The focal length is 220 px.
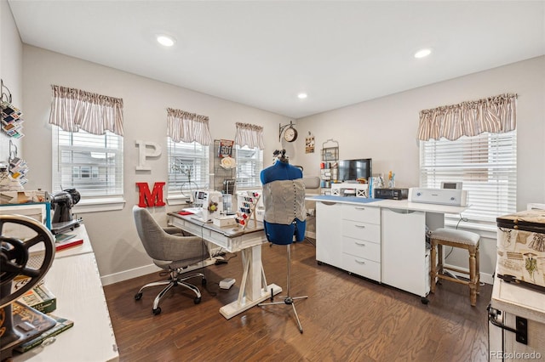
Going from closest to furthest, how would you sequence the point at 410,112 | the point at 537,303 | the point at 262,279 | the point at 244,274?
1. the point at 537,303
2. the point at 244,274
3. the point at 262,279
4. the point at 410,112

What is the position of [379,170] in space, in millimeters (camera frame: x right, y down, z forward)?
(1778, -177, 3666)

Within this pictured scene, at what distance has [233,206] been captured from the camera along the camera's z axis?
390 cm

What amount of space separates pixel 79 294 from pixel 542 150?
4.06 metres

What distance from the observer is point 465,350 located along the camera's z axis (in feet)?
5.36

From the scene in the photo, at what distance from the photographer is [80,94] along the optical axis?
8.09ft

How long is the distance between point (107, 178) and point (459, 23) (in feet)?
13.0

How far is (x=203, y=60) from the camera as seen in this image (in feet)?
8.28

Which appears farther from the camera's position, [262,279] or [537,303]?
[262,279]

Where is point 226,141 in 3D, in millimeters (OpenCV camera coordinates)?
(-762, -662, 3688)

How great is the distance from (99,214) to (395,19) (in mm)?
3623

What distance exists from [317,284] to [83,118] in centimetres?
330

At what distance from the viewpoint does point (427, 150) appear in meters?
3.19

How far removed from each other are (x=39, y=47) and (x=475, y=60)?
4.69 metres

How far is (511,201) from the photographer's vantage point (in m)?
2.57

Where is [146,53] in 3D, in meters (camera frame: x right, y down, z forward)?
(-1.35, -1.37, 2.36)

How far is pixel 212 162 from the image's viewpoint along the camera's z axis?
3.60m

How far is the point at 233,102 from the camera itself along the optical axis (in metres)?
3.87

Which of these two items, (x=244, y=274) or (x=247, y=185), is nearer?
(x=244, y=274)

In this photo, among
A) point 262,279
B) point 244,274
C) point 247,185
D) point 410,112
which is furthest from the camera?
point 247,185

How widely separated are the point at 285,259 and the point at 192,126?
248 centimetres

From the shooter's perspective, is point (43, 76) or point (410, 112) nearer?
point (43, 76)

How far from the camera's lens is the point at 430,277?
2406 millimetres
